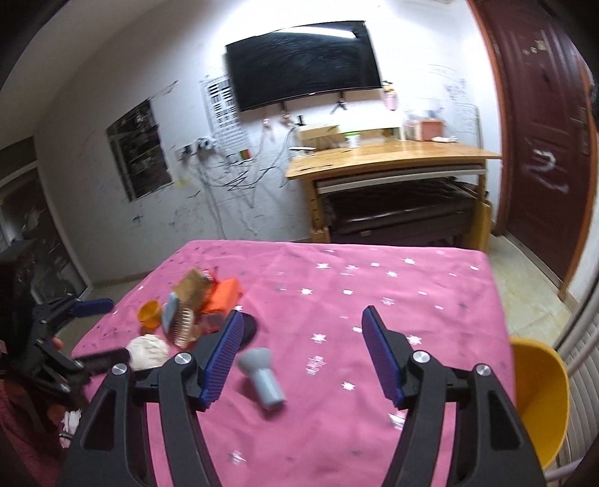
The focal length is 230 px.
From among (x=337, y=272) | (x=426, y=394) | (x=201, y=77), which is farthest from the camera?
(x=201, y=77)

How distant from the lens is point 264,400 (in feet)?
0.490

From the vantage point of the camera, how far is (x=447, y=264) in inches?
9.74

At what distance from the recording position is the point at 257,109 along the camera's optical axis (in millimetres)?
1319

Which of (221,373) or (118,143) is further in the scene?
(118,143)

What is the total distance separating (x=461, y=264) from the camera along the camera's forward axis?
23.8cm

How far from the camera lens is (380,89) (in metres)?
1.209

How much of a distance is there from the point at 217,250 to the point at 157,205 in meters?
1.732

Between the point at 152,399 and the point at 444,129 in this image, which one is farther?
the point at 444,129

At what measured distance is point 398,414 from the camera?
0.417 feet

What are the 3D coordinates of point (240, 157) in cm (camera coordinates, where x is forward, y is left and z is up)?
(150.0, 42.7, 69.7)

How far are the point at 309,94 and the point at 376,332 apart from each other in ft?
5.088

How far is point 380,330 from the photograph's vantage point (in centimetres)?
9.1

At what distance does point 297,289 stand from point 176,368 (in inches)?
8.67

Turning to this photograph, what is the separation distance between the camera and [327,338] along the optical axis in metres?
0.209

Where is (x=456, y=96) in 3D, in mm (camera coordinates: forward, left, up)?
(1150, -1224, 1248)

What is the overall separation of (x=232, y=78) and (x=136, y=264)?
205.3cm
